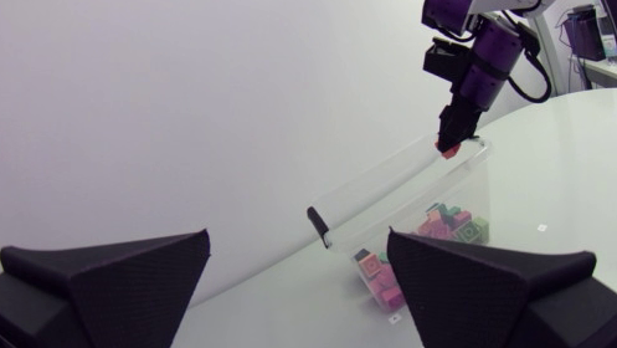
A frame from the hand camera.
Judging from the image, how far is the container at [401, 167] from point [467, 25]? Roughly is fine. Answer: about 31 centimeters
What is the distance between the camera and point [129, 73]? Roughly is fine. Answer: about 54 centimeters
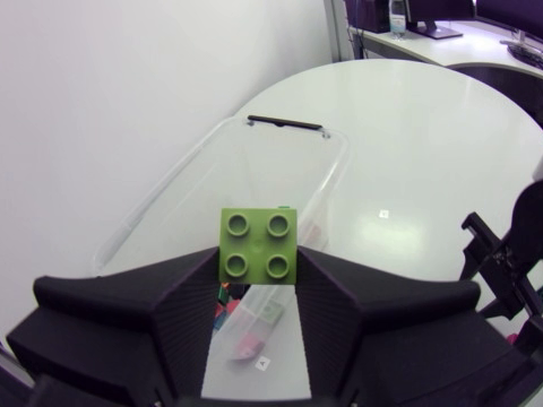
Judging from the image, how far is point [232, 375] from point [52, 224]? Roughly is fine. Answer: about 39 centimeters
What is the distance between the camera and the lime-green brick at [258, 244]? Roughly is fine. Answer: about 10 centimeters
